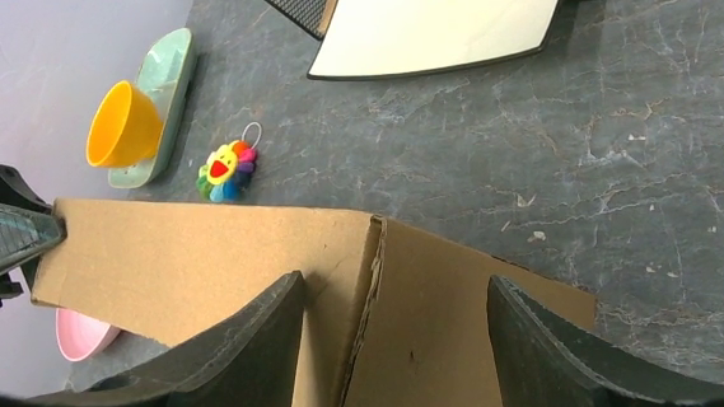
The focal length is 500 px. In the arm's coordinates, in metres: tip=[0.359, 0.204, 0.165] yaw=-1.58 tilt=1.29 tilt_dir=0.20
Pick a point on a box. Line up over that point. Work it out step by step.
Box: at (397, 394)
Spot straight below the gripper: (398, 286)
Gap right in the image ≈ -0.005 m
Gap up in the image ≈ -0.030 m
Image right, in the arm's axes = (cos(yaw), sin(yaw)) = (cos(-1.58), sin(-1.58)) = (-0.009, -1.000)
Image up, in the arm's axes = (-sin(yaw), cos(yaw)) = (1.000, -0.009)
Move = gap right · image right + gap up · image up = -0.005 · (-0.009, -1.000) + (-0.030) · (1.000, -0.009) = (-0.030, 0.005) m
Goal = tip + move = (0.359, 0.204) + (-0.030, 0.005) = (0.329, 0.209) m
Length of the move = √((-0.030)² + 0.005²) = 0.030 m
Lined up to begin with (within 0.02 m)? 0.030 ≥ 0.02, so no
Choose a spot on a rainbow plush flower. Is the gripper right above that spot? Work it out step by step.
Rainbow plush flower: at (224, 177)
Spot straight below the gripper: (398, 286)
Gap right in the image ≈ -0.320 m
Gap up in the image ≈ 0.182 m
Image right, in the arm's axes = (cos(yaw), sin(yaw)) = (cos(-1.58), sin(-1.58)) = (-0.009, -1.000)
Image up, in the arm's axes = (-sin(yaw), cos(yaw)) = (1.000, -0.009)
Move = gap right · image right + gap up · image up = -0.320 · (-0.009, -1.000) + 0.182 · (1.000, -0.009) = (0.185, 0.318) m
Goal = tip + move = (0.359, 0.204) + (0.185, 0.318) = (0.544, 0.522) m
Length of the move = √(0.185² + 0.318²) = 0.368 m
Lined up (within 0.02 m)? 0.368 ≥ 0.02, so no
